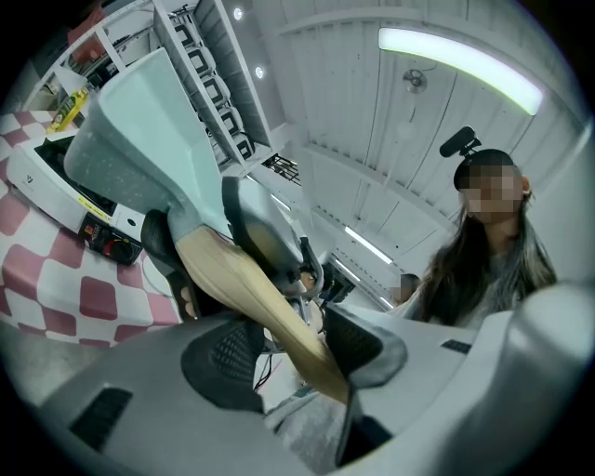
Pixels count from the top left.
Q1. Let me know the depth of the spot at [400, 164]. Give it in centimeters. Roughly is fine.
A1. About 146 centimeters

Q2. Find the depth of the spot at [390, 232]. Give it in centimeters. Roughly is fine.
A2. About 253 centimeters

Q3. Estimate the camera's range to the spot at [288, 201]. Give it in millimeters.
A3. About 4929 millimeters

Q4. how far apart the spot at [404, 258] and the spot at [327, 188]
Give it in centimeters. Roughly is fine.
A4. About 236 centimeters

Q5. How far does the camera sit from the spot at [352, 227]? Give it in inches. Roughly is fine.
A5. About 139 inches

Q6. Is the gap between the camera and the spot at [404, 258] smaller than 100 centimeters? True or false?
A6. False

